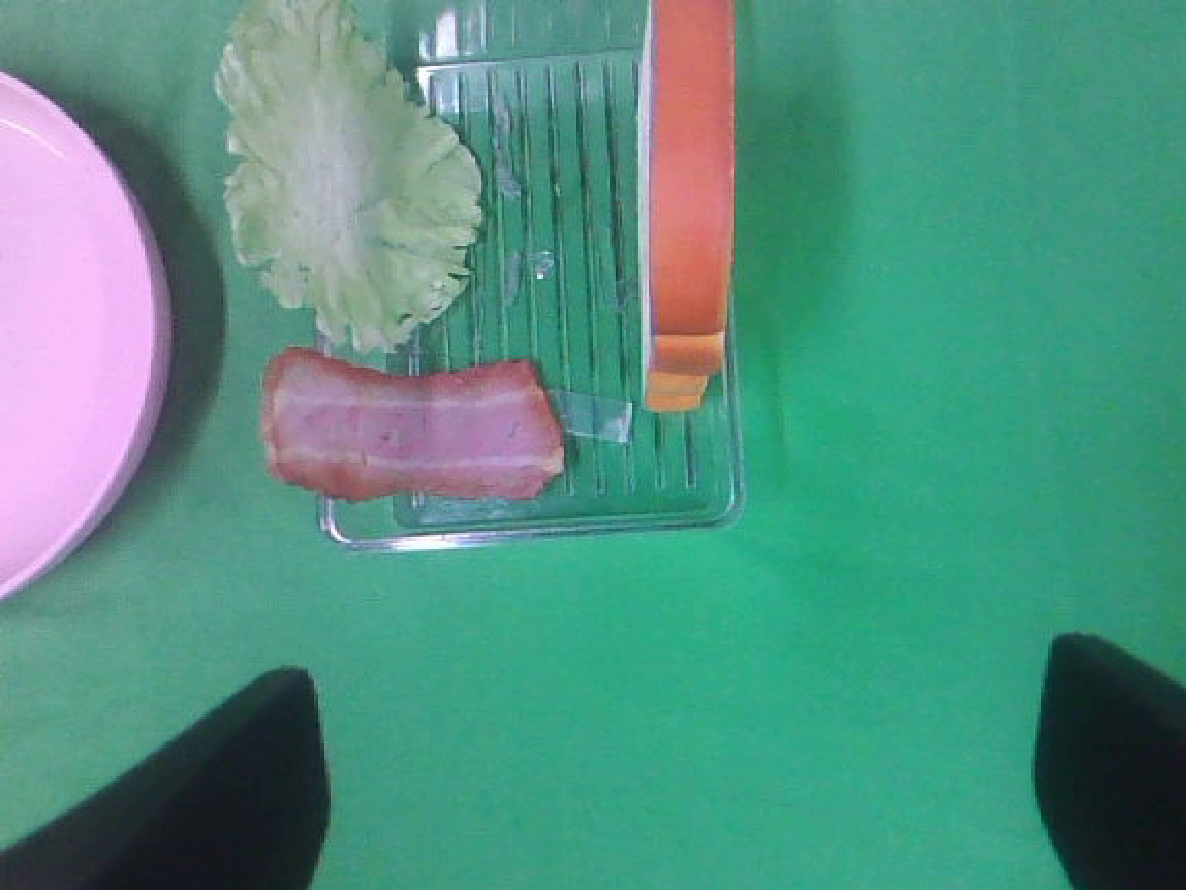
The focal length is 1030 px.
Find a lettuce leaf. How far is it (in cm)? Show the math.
Location: (356, 186)
Edges: (225, 48), (440, 310)
Span in pixels = sqrt((440 - 225)^2 + (310 - 48)^2) = 339 px
Physical span ≈ 10.8 cm
Depth = focal length * physical span / span in pixels = 1030 * 10.8 / 339 = 32.8 cm
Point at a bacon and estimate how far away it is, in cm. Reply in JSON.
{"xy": [352, 432], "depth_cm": 33.7}
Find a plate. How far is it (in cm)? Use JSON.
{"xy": [85, 300], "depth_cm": 36.1}
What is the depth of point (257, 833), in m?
0.103
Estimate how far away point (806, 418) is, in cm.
36.3
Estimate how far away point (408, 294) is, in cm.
36.4
